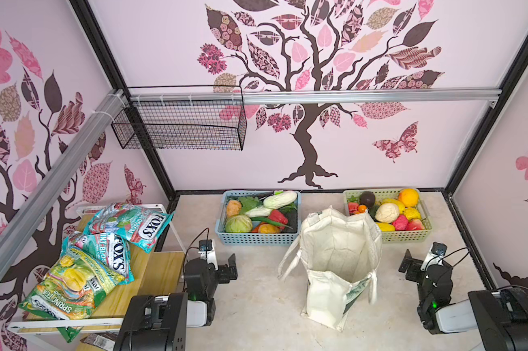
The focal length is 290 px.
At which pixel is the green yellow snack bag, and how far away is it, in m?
(78, 279), 0.550 m
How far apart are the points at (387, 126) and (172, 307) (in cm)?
91.9
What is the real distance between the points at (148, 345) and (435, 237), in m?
0.977
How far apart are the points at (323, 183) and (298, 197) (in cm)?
19.4
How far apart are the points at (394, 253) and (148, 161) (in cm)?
95.7
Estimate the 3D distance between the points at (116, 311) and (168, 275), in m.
0.242
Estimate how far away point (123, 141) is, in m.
0.871
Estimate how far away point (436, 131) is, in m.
1.089
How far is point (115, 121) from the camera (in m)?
0.835
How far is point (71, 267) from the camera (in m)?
0.559
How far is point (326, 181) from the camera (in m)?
1.235
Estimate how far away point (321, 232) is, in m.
0.934
